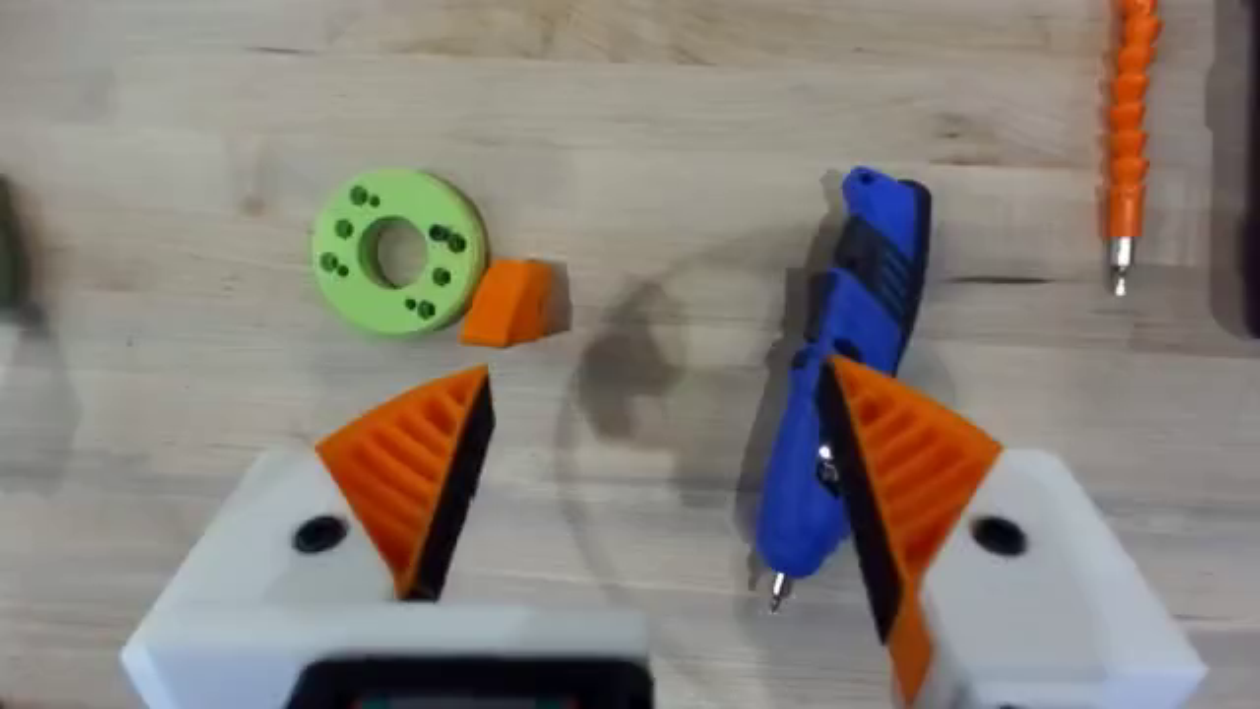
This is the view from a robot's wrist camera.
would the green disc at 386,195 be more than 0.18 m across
Nope
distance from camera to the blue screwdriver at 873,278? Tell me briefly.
0.343 m.
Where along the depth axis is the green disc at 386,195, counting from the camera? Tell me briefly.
Depth: 0.373 m.
